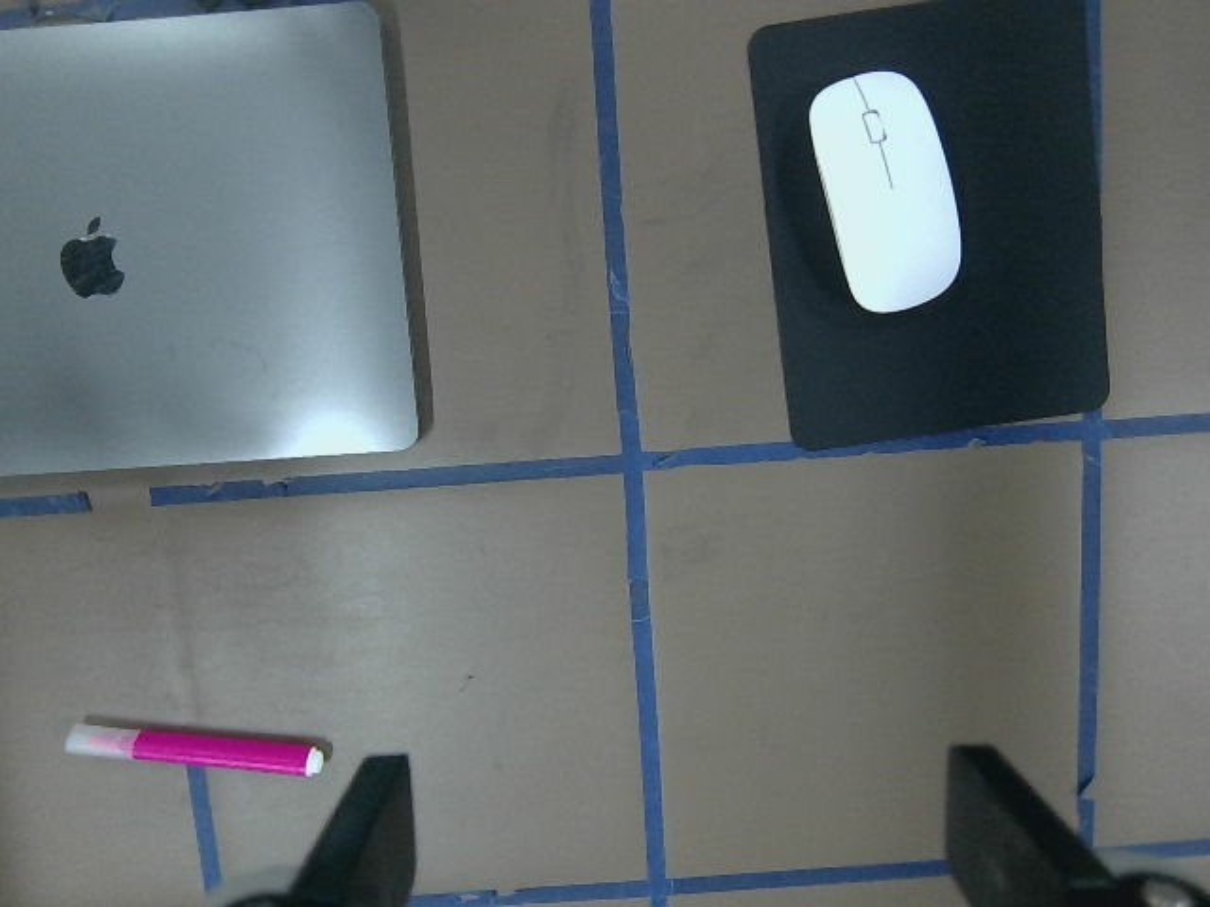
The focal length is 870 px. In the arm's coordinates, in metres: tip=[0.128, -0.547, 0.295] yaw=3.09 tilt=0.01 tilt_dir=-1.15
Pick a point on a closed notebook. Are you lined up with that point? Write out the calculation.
Closed notebook: at (207, 246)
Spot straight below the gripper: (638, 519)
Offset right in the image ≈ -0.211 m
Offset up in the image ≈ 0.141 m
Image right, in the arm's axes = (cos(yaw), sin(yaw)) = (cos(3.09), sin(3.09)) = (-0.999, 0.052)
Image up, in the arm's axes = (-sin(yaw), cos(yaw)) = (-0.052, -0.999)
Move = offset right × image right + offset up × image up = -0.211 × (-0.999, 0.052) + 0.141 × (-0.052, -0.999) = (0.203, -0.152) m
Goal = tip + move = (0.128, -0.547) + (0.203, -0.152) = (0.331, -0.699) m
Length of the move = √(0.203² + (-0.152)²) = 0.254 m
Lined up (within 0.02 m)? 0.254 ≥ 0.02, so no
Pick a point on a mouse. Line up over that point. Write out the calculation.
Mouse: at (887, 191)
Spot straight below the gripper: (638, 519)
Offset right in the image ≈ 0.118 m
Offset up in the image ≈ 0.158 m
Image right, in the arm's axes = (cos(yaw), sin(yaw)) = (cos(3.09), sin(3.09)) = (-0.999, 0.052)
Image up, in the arm's axes = (-sin(yaw), cos(yaw)) = (-0.052, -0.999)
Move = offset right × image right + offset up × image up = 0.118 × (-0.999, 0.052) + 0.158 × (-0.052, -0.999) = (-0.126, -0.152) m
Goal = tip + move = (0.128, -0.547) + (-0.126, -0.152) = (0.002, -0.699) m
Length of the move = √((-0.126)² + (-0.152)²) = 0.197 m
Lined up already (within 0.02 m)? 0.197 ≥ 0.02, so no
